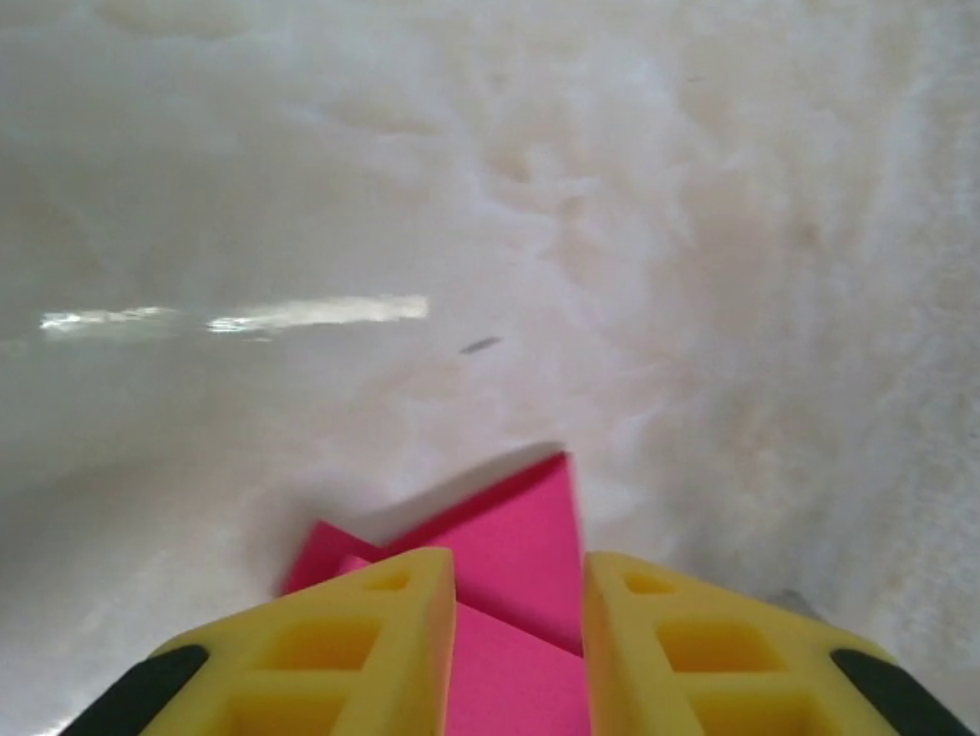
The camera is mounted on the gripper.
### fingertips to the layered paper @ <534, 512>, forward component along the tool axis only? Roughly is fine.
6 centimeters

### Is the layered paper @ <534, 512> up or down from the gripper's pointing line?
down

